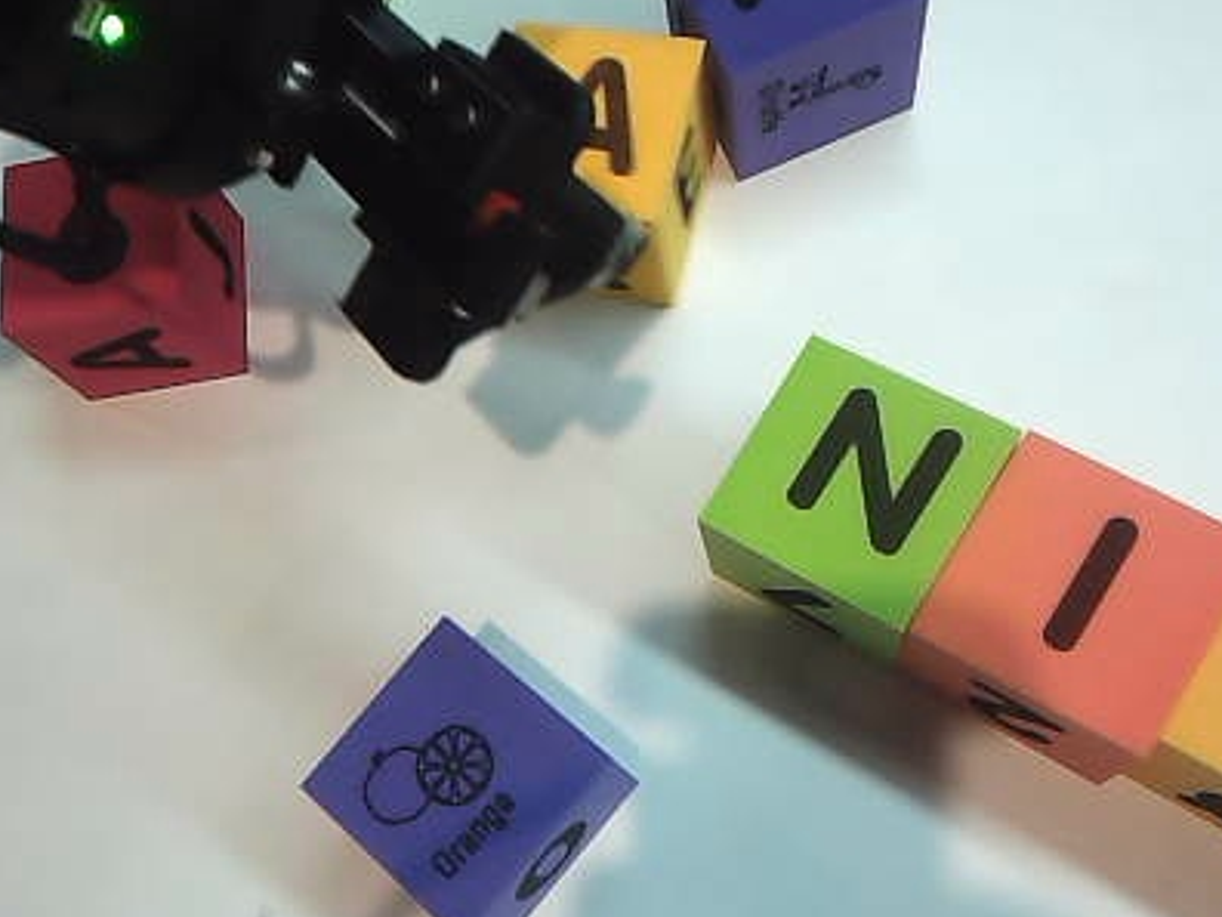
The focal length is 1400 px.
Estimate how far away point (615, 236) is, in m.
0.319
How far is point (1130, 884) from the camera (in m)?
0.325
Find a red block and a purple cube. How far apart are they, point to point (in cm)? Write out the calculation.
Red block: pixel (158, 322), depth ~ 38.4 cm
Purple cube: pixel (461, 779), depth ~ 31.9 cm
Difference across the image ~ 13.8 cm
Depth difference = 38.4 - 31.9 = 6.5 cm
Total distance = sqrt(difference across the image**2 + depth difference**2) = sqrt(13.8**2 + 6.5**2) = 15.3 cm
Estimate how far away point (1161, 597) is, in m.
0.292
